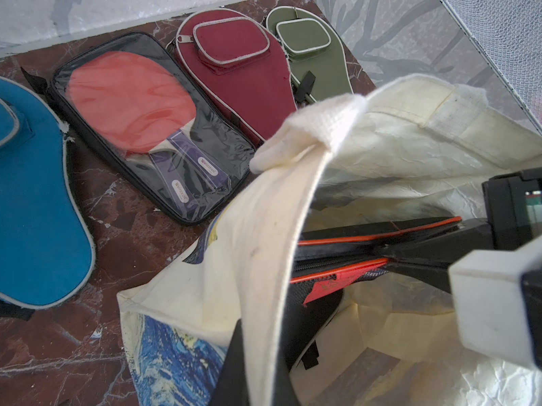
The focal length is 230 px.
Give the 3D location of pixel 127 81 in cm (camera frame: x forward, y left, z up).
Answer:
(31.7, 21.1, 16.7)

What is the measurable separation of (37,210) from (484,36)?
2.496 feet

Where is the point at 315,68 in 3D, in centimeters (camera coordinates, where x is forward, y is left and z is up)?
(50.9, -9.5, 27.8)

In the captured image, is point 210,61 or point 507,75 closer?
point 210,61

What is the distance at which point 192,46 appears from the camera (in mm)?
371

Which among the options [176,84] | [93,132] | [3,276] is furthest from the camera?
[176,84]

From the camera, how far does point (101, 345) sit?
0.249m

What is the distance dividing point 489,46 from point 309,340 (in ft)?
1.974

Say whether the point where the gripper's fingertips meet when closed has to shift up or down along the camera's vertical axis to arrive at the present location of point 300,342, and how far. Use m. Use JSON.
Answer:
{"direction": "down", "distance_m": 0.130}

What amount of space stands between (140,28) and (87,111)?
0.650 ft

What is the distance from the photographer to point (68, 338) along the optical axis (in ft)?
0.784

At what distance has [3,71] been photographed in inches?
10.88

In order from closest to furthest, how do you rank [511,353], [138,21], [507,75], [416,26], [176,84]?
[511,353], [176,84], [138,21], [507,75], [416,26]

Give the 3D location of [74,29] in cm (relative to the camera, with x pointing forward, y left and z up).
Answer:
(34.1, 31.7, 26.1)

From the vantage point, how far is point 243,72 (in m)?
0.392

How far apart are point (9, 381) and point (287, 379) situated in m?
0.332

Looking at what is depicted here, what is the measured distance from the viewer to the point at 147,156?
11.85 inches

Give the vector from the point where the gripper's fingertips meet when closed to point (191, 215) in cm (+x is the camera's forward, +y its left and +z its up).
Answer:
(20.8, 10.3, 3.4)

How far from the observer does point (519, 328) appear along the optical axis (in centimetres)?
7.6

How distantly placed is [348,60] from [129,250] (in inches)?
24.97

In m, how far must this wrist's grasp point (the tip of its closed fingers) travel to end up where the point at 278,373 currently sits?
0.032

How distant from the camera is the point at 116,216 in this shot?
0.289m

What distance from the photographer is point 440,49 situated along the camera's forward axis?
0.543 metres

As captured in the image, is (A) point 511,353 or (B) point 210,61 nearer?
(A) point 511,353

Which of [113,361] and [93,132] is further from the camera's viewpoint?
[93,132]

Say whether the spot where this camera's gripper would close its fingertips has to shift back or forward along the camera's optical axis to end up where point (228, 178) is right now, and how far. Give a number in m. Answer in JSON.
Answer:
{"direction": "forward", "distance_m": 0.237}

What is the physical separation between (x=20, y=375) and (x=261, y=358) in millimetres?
325
